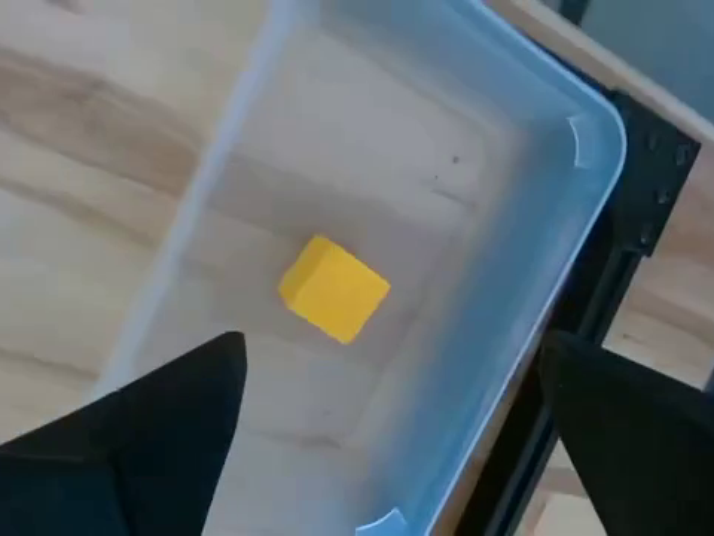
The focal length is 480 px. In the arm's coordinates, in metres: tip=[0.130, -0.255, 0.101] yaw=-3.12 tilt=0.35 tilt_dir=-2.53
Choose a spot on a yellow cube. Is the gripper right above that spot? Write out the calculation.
Yellow cube: at (332, 291)
Going straight down, the gripper lands at: (317, 290)
Gap right in the image ≈ 0.006 m
Gap up in the image ≈ 0.000 m
Image right, in the arm's axes = (cos(yaw), sin(yaw)) = (cos(-3.12), sin(-3.12)) = (-1.000, -0.022)
Image up, in the arm's axes = (-sin(yaw), cos(yaw)) = (0.022, -1.000)
Move = gap right × image right + gap up × image up = 0.006 × (-1.000, -0.022) + 0.000 × (0.022, -1.000) = (-0.006, 0.000) m
Goal = tip + move = (0.130, -0.255) + (-0.006, 0.000) = (0.124, -0.255) m
Distance to move = √((-0.006)² + 0.000²) = 0.006 m
Lined up (within 0.02 m)? 0.006 < 0.02, so yes
